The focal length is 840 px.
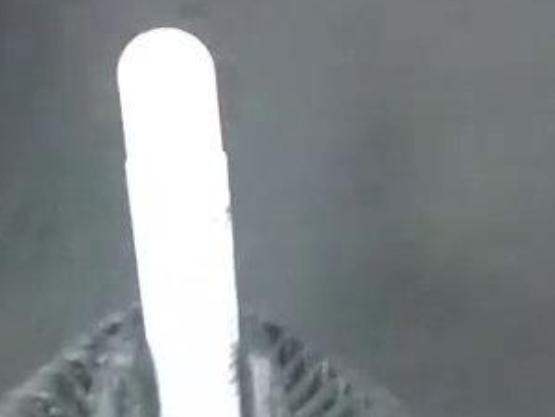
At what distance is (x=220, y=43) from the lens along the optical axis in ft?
0.65

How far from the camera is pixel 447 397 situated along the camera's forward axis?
20.5 cm

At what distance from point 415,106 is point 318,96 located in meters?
0.03

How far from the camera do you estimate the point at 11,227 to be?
19.0 centimetres

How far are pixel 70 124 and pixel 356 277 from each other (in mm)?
76

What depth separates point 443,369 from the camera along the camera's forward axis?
205 millimetres

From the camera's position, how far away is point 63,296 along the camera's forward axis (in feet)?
0.63

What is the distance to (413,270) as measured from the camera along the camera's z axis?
205 millimetres

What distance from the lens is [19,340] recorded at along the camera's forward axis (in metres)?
0.19

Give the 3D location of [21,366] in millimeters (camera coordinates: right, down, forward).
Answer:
(-58, 36, 188)

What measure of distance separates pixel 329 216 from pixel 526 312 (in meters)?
0.06

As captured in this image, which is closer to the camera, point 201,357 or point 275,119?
point 201,357

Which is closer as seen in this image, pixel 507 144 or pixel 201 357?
pixel 201 357

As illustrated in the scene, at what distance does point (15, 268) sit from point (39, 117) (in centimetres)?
3.5

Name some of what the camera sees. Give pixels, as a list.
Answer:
- white plastic pen (174, 203)

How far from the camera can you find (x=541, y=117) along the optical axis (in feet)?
0.70

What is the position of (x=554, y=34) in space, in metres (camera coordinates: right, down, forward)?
(0.070, -0.044, 0.215)

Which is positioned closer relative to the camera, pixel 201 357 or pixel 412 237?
pixel 201 357
